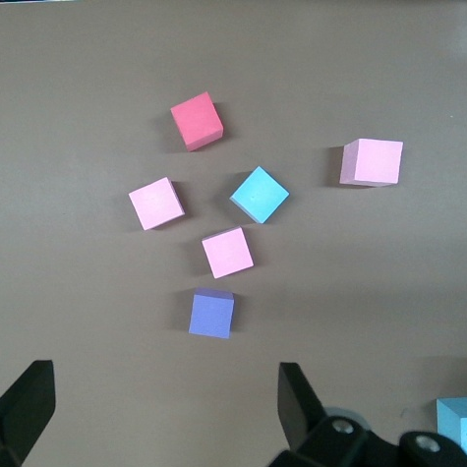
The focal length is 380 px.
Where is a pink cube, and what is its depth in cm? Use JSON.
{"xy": [197, 118], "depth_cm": 55.7}
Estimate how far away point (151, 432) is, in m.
0.655
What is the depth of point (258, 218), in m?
0.562
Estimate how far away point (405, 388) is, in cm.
62.7
